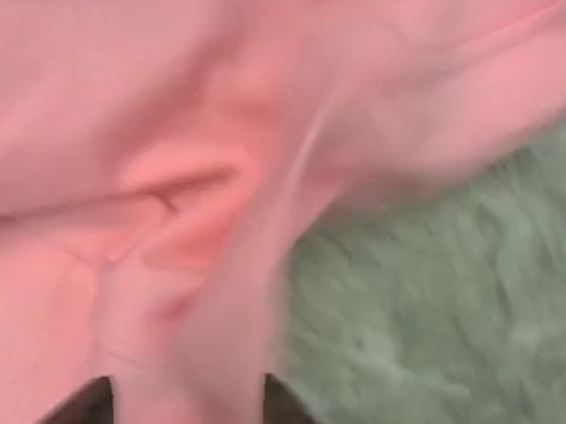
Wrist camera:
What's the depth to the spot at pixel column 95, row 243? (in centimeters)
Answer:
22.9 centimeters.
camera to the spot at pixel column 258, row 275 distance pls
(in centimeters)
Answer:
22.2 centimeters.
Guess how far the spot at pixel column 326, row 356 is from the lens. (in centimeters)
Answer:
25.2 centimeters.
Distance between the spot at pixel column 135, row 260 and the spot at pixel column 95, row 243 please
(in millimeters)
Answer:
14 millimeters.
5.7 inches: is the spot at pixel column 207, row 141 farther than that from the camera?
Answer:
Yes.
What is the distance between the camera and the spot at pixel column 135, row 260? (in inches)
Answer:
9.0 inches.
